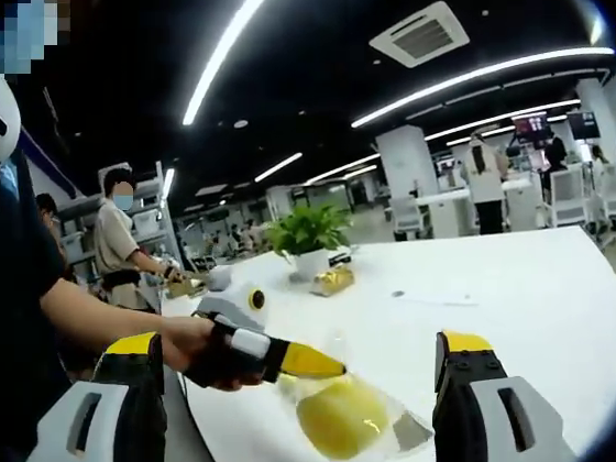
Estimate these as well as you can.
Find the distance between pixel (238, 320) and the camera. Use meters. The range from the camera to pixel (238, 320) is 0.237 m.
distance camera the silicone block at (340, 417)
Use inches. From where the picture was taken, the silicone block at (340, 417) is about 5.1 in away.
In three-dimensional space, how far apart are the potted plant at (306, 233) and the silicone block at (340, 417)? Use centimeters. The distance of the potted plant at (306, 233) from the silicone block at (340, 417) is about 79.1 cm.
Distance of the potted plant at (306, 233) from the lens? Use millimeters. Relative to the camera, the potted plant at (306, 233) sits at a depth of 910 mm.
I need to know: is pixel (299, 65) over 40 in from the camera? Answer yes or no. Yes.
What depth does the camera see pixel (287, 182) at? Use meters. The estimated depth of pixel (287, 182) from the camera is 5.547 m.
